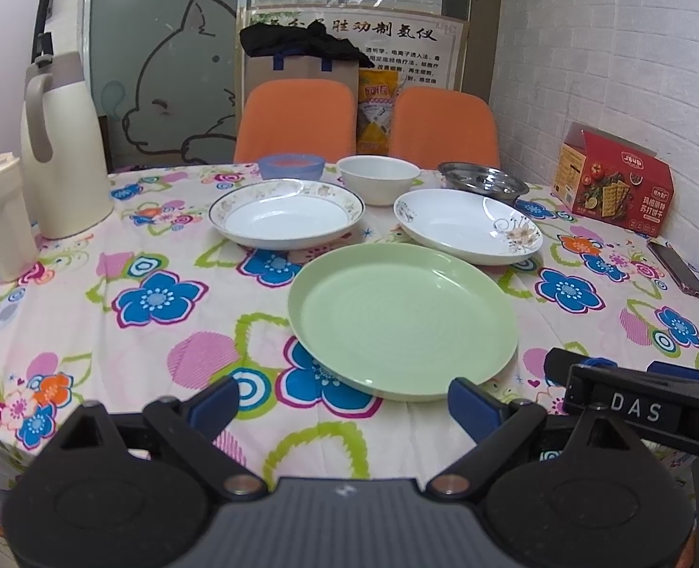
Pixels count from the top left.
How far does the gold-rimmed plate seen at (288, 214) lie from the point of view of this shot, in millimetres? 427
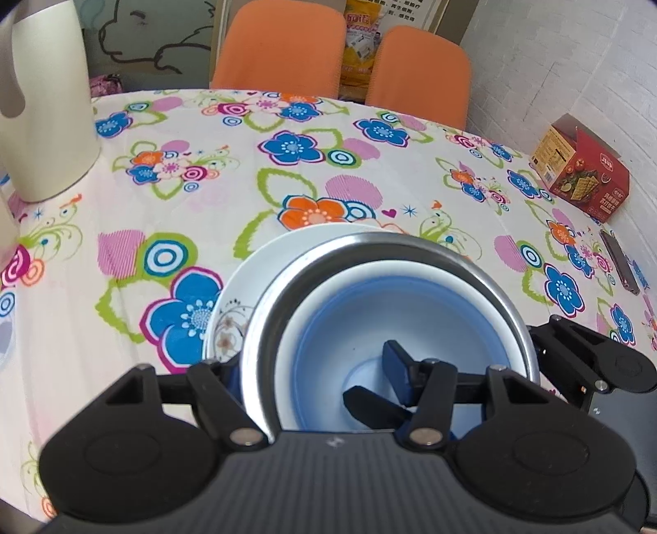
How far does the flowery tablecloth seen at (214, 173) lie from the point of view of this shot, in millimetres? 288
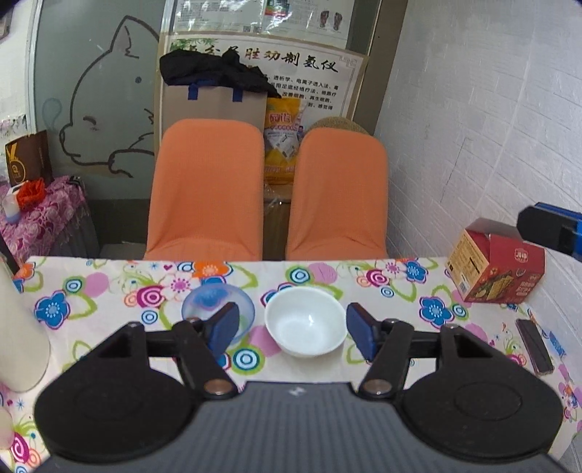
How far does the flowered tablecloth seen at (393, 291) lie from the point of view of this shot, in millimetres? 493
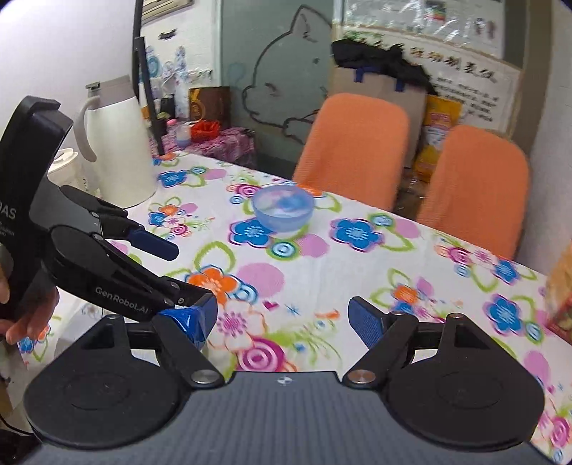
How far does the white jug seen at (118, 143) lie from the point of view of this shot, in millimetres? 385
